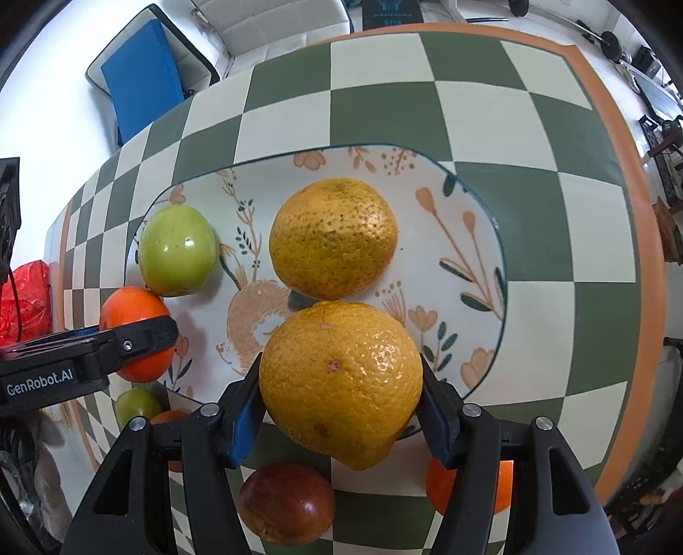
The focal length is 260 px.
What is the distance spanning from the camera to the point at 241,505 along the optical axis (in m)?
0.117

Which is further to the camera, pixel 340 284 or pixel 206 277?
pixel 206 277

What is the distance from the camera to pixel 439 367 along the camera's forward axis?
124mm

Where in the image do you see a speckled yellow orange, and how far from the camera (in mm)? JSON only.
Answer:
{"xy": [333, 237], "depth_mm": 92}

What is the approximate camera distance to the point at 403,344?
0.285 ft

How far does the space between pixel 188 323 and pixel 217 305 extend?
3.5cm

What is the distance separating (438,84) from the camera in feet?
0.452

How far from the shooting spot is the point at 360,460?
0.255 ft

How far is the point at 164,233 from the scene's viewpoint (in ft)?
0.410

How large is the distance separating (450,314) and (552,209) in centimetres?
10.0

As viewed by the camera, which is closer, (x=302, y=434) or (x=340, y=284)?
(x=302, y=434)

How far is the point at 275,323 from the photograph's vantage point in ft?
0.513

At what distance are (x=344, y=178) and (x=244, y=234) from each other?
90mm

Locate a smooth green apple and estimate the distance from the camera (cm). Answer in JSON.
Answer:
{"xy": [177, 250], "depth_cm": 12.7}

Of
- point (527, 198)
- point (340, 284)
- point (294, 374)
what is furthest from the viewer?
point (527, 198)

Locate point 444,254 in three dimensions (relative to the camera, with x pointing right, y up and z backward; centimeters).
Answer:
(5.4, 1.8, -12.7)

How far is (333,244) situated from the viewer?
0.093 m

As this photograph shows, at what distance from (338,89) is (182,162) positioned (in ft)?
0.510

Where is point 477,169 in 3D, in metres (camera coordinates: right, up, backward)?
(0.085, 0.074, -0.133)
